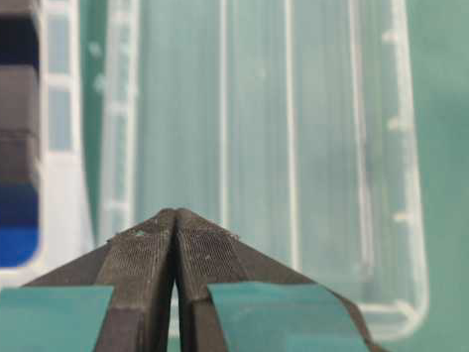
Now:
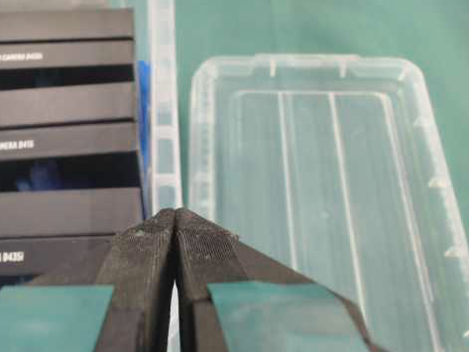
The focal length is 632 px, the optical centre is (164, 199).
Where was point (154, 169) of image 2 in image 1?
[46, 64]
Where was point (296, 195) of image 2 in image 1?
[233, 46]
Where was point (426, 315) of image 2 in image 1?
[359, 194]
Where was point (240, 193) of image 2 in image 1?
[167, 41]
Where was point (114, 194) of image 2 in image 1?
[2, 75]
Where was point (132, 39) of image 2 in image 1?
out of view
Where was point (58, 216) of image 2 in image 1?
out of view
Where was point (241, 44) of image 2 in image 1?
out of view
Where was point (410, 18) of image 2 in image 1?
out of view
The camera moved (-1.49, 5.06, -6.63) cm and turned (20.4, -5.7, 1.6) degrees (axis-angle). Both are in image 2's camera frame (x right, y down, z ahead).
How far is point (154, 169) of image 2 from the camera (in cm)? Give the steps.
In image 1: (46, 64)
Lens distortion: small
Corrected for the turn = (46, 64) rotated by (-20.4, 5.7, -1.6) degrees = (111, 295)
Shift in y = 295 − 169 = 126 px
Pixels from centre = 295 − 199 = 96 px
Depth = (focal length × move down − pixels from centre × move ahead) / shift = (632 × 5.06 − 96 × (-6.63)) / 126 = (3197.92 − (-636.48)) / 126 = 3834.4 / 126 = 30.4 cm
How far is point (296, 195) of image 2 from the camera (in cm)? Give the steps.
In image 1: (233, 46)
Lens distortion: small
Corrected for the turn = (233, 46) rotated by (-20.4, 5.7, -1.6) degrees = (295, 271)
Shift in y = 271 − 195 = 76 px
Pixels from centre = 271 − 199 = 72 px
Depth = (focal length × move down − pixels from centre × move ahead) / shift = (632 × 5.06 − 72 × (-6.63)) / 76 = (3197.92 − (-477.36)) / 76 = 3675.28 / 76 = 48.4 cm
